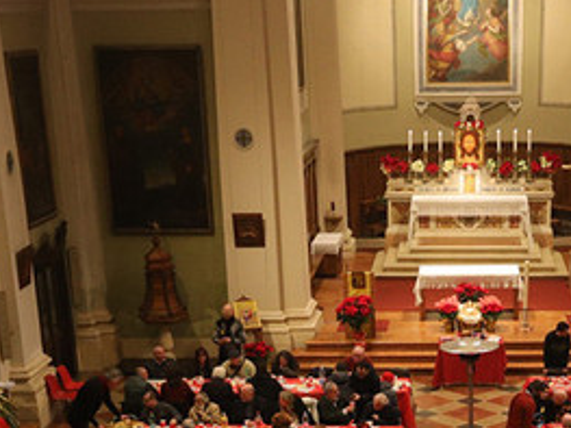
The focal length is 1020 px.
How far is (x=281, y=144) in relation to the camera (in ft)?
51.4

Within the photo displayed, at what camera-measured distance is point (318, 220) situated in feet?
65.6

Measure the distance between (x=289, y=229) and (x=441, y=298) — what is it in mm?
2853

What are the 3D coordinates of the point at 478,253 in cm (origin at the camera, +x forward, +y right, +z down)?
(1784, 344, 69)

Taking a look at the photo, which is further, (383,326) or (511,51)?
(511,51)

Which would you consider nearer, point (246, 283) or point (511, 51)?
point (246, 283)

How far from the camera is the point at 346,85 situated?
22.8 meters

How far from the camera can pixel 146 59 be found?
15974 millimetres

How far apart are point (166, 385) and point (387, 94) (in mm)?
12367

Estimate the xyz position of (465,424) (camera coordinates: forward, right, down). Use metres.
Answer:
(13.58, 2.46, 2.88)

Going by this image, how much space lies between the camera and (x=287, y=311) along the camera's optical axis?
1620 cm

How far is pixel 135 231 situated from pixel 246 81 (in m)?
3.06

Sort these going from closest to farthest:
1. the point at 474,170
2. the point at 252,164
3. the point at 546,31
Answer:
1. the point at 252,164
2. the point at 474,170
3. the point at 546,31

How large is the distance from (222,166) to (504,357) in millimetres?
5188

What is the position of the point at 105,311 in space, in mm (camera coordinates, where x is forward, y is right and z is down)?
(16742, -2866, 1586)

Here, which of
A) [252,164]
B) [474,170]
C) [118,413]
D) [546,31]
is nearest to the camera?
[118,413]

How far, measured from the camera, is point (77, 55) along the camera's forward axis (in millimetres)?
16052

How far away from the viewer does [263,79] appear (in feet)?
50.8

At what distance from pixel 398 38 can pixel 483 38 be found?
6.36 feet

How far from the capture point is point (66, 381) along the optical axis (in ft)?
46.9

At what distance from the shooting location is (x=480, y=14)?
23078 millimetres

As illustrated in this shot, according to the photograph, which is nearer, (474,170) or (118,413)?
(118,413)

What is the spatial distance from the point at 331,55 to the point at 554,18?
6117 millimetres
